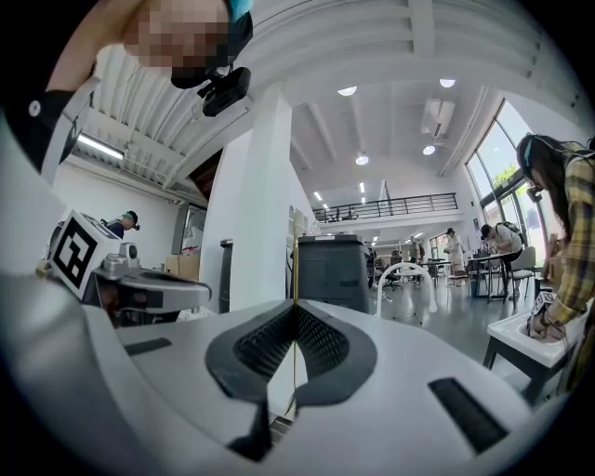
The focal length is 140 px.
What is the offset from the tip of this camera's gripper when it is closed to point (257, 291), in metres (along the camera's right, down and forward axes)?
(-0.182, 0.219, 0.527)

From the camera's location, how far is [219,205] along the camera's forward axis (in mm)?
1527

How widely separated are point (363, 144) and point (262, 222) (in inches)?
229.97

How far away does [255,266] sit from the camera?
26.12 inches

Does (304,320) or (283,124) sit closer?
(304,320)

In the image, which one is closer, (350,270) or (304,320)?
(304,320)

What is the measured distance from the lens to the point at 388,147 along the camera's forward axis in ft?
14.42

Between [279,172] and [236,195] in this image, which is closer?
[279,172]

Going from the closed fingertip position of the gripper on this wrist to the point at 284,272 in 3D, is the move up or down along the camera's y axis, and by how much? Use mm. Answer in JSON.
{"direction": "down", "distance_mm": 176}

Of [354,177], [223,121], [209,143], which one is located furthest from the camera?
[354,177]

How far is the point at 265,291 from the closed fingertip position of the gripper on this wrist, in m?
0.62

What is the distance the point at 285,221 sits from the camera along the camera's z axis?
89.2cm

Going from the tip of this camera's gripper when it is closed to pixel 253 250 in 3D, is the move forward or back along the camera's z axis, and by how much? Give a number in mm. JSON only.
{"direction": "forward", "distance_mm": 579}

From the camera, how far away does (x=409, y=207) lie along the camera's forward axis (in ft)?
14.78

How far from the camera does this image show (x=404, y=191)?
15.279ft

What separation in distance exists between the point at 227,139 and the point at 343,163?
541.5 centimetres

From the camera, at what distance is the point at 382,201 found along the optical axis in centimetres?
518.5

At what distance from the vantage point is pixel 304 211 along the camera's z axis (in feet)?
9.93

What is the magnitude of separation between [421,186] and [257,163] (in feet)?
21.15

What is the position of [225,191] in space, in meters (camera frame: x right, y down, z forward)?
(-0.882, -0.532, 1.601)

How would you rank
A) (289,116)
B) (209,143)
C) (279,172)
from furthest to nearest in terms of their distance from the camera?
(209,143) > (289,116) > (279,172)

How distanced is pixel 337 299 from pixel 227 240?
1067 mm

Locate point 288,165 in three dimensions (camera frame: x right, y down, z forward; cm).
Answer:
(-5.8, -51.3, 98.5)

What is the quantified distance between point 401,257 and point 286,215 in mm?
4095

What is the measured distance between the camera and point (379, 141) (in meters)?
4.28

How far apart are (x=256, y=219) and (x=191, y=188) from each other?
3255 millimetres

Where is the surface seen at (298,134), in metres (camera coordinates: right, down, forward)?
(0.092, -3.710, 4.545)
